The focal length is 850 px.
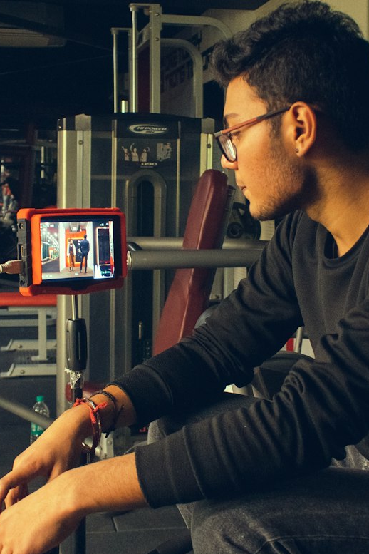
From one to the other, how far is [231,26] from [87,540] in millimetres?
5266

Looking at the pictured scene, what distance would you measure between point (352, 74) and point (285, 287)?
16.7 inches

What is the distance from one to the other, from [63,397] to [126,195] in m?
0.96

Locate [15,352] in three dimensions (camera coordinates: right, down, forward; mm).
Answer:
(-1183, 529, 5933)

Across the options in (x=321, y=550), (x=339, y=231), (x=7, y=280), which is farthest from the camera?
(x=7, y=280)

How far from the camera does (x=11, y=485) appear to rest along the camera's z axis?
46.3 inches

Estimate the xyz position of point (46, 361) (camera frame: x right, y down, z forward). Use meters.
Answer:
(-0.88, 0.54, 5.40)

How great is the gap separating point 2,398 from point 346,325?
2708 millimetres

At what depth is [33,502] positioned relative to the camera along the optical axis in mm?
1031

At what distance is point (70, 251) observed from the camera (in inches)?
57.0

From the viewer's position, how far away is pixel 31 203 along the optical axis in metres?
10.0

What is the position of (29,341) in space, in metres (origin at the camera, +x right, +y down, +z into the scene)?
(-1.14, 0.47, 6.23)

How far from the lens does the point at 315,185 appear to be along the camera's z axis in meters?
1.35

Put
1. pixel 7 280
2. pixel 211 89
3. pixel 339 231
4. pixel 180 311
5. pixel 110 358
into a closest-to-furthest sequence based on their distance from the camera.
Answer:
pixel 339 231
pixel 180 311
pixel 110 358
pixel 211 89
pixel 7 280

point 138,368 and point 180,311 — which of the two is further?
point 180,311

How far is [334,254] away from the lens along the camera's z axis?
4.69ft

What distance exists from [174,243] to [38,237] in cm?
186

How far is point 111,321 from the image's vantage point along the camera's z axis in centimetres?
381

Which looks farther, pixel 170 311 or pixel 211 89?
pixel 211 89

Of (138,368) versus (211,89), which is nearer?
(138,368)

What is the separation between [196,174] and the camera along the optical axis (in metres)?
4.05

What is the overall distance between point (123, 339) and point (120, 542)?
1.26 meters

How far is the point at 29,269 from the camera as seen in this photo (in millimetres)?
1425
